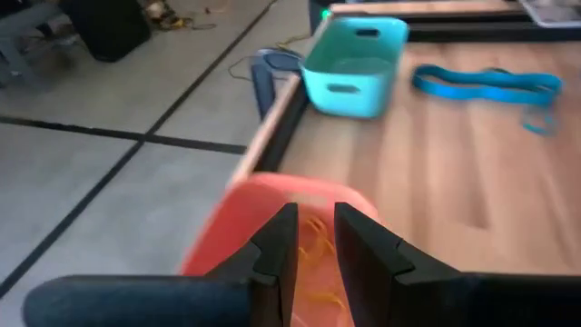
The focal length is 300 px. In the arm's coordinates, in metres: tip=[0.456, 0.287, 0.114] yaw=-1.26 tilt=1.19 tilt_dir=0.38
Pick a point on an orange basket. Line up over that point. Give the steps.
Orange basket: at (257, 196)
Where the gripper would land: below the picture
Error right in the picture ≈ -0.047 m
Error up in the picture ≈ 0.075 m
Picture right, in the arm's axes = (cos(yaw), sin(yaw)) = (cos(-1.26), sin(-1.26)) = (0.306, -0.952)
Picture up, in the arm's axes = (-sin(yaw), cos(yaw)) = (0.952, 0.306)
Move = error right · picture right + error up · picture up = -0.047 · (0.306, -0.952) + 0.075 · (0.952, 0.306) = (0.057, 0.068) m
Target = tip + move = (0.456, 0.287) + (0.057, 0.068) = (0.513, 0.355) m
Distance to move = √(0.057² + 0.068²) = 0.089 m
Already lined up (within 0.02 m)? 0.089 ≥ 0.02, so no
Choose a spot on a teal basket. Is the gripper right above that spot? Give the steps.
Teal basket: at (349, 66)
Where the gripper would land: below the picture
Error right in the picture ≈ 0.055 m
Error up in the picture ≈ 0.330 m
Picture right, in the arm's axes = (cos(yaw), sin(yaw)) = (cos(-1.26), sin(-1.26)) = (0.306, -0.952)
Picture up, in the arm's axes = (-sin(yaw), cos(yaw)) = (0.952, 0.306)
Move = error right · picture right + error up · picture up = 0.055 · (0.306, -0.952) + 0.330 · (0.952, 0.306) = (0.331, 0.049) m
Target = tip + move = (0.456, 0.287) + (0.331, 0.049) = (0.787, 0.336) m
Distance to move = √(0.331² + 0.049²) = 0.335 m
Lined up (within 0.02 m)? 0.335 ≥ 0.02, so no
